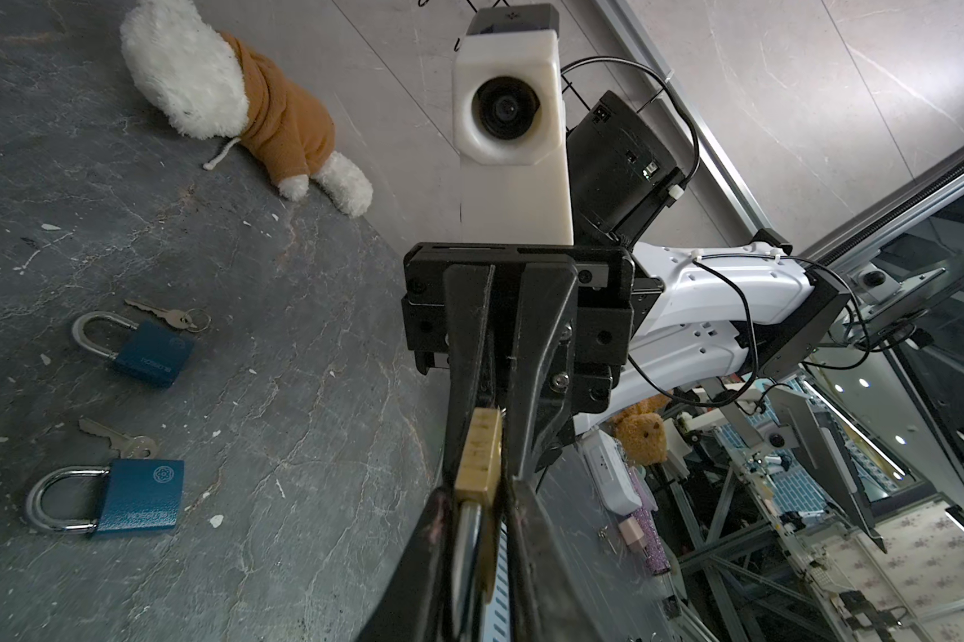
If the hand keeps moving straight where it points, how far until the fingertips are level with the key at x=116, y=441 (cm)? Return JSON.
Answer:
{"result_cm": 10.8}
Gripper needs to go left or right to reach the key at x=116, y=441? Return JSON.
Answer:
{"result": "left"}
